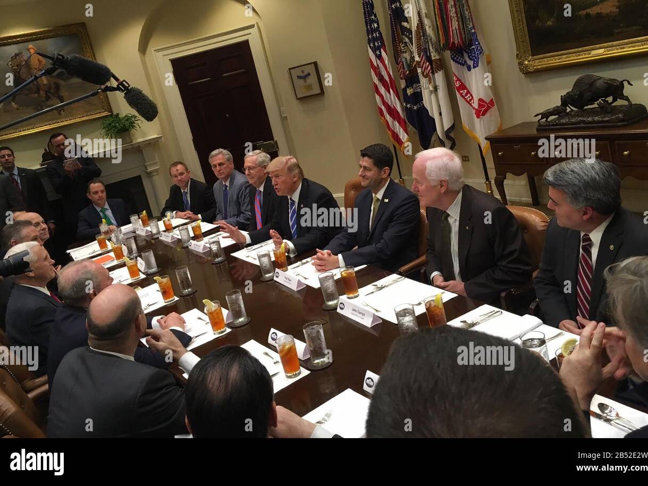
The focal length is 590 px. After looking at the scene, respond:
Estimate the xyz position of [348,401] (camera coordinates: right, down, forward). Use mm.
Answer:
(78, 495, 1858)

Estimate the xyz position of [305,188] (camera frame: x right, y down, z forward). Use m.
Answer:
(-0.13, -0.39, 4.29)

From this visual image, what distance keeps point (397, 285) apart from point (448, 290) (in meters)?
0.42

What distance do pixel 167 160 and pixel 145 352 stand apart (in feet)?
22.1

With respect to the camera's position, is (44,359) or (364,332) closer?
(364,332)

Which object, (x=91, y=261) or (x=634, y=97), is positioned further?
(x=634, y=97)

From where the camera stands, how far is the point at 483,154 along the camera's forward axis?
6099 millimetres

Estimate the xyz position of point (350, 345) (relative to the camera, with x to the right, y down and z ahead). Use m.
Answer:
(0.10, 0.39, 2.24)

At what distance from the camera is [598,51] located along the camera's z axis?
5.00 m

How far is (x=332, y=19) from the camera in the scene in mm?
7390

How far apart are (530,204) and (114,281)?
13.9 feet

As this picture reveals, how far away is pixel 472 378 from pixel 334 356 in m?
1.48

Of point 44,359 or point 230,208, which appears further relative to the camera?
point 230,208

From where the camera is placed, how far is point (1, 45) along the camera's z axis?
7661 mm

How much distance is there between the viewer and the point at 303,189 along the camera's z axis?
14.1ft

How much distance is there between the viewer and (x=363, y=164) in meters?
3.67

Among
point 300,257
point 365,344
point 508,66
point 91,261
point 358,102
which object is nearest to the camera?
point 365,344

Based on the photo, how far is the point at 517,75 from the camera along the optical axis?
5.82 m

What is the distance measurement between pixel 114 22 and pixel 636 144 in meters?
6.85

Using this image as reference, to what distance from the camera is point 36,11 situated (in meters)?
7.85

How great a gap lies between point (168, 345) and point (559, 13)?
14.9ft

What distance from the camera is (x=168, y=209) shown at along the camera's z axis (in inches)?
252

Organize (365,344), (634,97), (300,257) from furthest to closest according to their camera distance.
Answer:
1. (634,97)
2. (300,257)
3. (365,344)
